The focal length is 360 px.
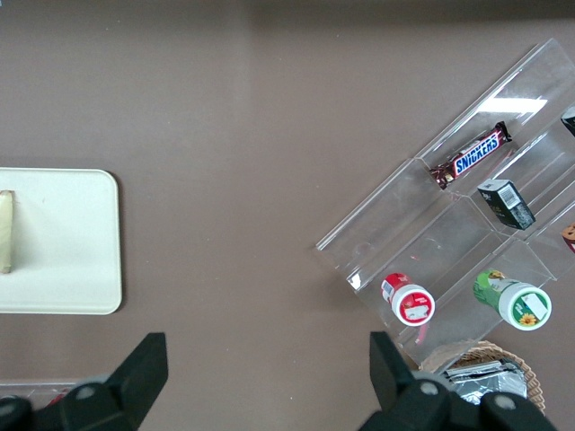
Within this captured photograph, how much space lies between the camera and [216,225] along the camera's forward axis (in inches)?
24.44

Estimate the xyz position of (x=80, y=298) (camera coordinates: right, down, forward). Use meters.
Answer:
(-0.378, 0.153, 0.639)

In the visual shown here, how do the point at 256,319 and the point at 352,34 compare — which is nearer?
the point at 352,34

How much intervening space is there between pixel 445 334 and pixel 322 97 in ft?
1.476

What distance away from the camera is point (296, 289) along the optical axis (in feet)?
2.070

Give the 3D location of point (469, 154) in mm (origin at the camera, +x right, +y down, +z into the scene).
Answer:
(272, -90, 552)

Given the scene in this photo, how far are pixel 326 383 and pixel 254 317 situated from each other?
7.15 inches

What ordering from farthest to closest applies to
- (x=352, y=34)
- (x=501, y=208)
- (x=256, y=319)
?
(x=256, y=319), (x=352, y=34), (x=501, y=208)

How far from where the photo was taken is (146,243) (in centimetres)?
62.6

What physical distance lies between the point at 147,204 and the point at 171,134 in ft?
0.418

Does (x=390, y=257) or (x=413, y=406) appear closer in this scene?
(x=413, y=406)

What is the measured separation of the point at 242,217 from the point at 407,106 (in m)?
0.337

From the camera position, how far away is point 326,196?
0.615 meters

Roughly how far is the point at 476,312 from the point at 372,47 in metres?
0.478

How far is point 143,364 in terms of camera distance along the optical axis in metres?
0.120

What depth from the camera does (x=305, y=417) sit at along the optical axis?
664mm

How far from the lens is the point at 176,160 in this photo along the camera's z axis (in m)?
0.609

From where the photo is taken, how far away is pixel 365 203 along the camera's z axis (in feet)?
2.011

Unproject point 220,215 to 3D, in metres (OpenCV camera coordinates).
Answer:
(-0.126, 0.005, 0.619)

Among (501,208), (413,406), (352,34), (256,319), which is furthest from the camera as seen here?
(256,319)

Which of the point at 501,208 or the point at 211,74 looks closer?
the point at 501,208

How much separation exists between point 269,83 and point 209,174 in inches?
7.21

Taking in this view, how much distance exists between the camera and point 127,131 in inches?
23.83
